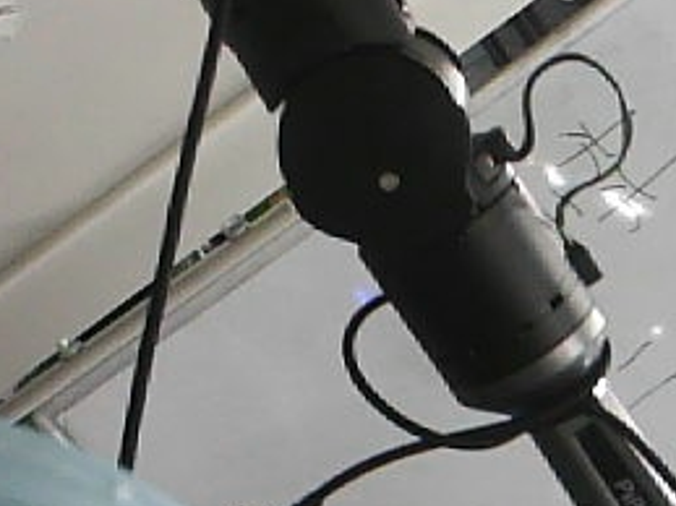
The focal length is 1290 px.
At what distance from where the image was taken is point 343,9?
0.390m

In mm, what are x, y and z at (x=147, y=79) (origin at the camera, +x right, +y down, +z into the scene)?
(-217, -198, 1479)

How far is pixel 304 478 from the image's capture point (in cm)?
126.0

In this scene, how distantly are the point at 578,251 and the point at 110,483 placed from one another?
420 millimetres

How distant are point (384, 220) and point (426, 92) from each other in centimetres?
4.2

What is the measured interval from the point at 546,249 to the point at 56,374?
0.887 metres

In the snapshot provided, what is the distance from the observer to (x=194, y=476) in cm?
124.3

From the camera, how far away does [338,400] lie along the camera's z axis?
1.244 metres

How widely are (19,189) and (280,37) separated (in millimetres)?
1150

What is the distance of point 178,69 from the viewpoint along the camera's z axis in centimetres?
148.4

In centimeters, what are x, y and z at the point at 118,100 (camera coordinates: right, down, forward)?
(-25.0, -17.4, 148.0)

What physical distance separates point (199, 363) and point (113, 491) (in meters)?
1.161

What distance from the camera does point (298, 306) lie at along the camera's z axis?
1.227 m

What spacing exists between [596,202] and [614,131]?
6.8cm

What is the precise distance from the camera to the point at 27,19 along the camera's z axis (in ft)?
4.687

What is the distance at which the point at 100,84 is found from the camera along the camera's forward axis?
1469 mm

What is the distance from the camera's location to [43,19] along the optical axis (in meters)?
1.432

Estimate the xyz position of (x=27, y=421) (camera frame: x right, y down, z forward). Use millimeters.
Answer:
(-313, 171, 1296)
